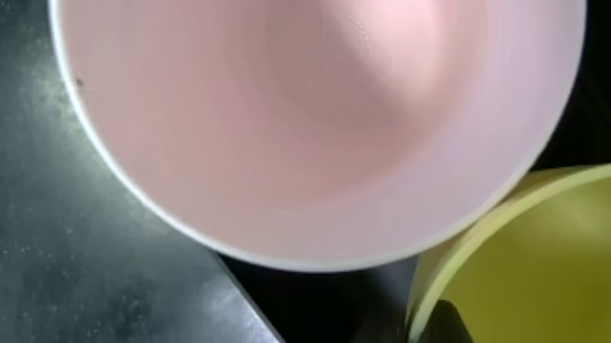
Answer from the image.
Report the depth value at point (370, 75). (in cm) Close to 15.0 cm.
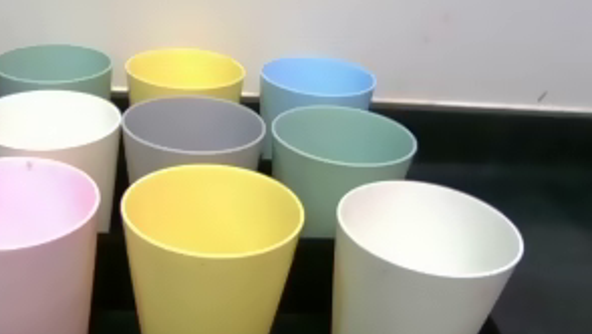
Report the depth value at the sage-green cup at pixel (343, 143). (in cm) Close to 37.5 cm.
